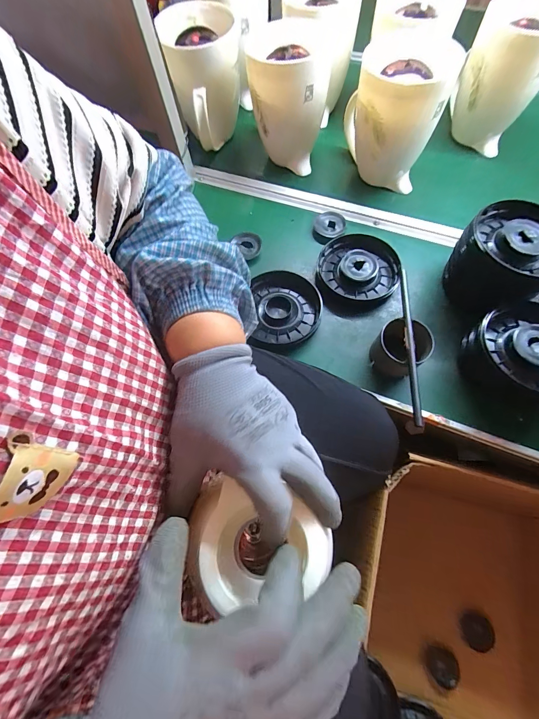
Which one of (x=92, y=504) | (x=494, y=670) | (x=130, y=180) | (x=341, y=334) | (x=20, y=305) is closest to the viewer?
(x=20, y=305)

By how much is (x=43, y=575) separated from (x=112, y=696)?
0.233 ft

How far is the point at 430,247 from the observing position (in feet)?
1.777

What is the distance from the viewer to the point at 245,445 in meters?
0.213

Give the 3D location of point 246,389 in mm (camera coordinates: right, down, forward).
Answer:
(-18, 23, 232)

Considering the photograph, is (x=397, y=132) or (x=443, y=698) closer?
(x=397, y=132)

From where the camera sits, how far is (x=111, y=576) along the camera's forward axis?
0.628 ft

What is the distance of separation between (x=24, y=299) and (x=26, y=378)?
4.1 cm

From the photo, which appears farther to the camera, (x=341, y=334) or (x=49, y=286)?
(x=341, y=334)

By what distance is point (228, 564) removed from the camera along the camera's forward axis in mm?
231

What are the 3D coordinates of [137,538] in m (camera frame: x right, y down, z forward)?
(-0.091, 0.123, 0.211)

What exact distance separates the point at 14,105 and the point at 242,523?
0.993 feet

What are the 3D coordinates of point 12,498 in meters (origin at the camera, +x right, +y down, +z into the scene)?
(-0.117, 0.064, 0.140)

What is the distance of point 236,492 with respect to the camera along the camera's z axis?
0.235 metres

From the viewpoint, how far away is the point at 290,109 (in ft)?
1.723

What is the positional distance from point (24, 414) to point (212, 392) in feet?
0.355

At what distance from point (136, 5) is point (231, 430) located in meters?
0.595

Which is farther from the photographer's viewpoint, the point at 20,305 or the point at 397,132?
the point at 397,132

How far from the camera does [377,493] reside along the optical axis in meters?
0.442

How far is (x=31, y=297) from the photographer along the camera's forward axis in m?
0.160

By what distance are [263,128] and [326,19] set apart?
0.172 meters

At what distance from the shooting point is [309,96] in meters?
0.501

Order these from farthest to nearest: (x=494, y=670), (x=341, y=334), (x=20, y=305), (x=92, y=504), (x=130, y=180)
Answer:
(x=494, y=670) > (x=341, y=334) > (x=130, y=180) > (x=92, y=504) > (x=20, y=305)
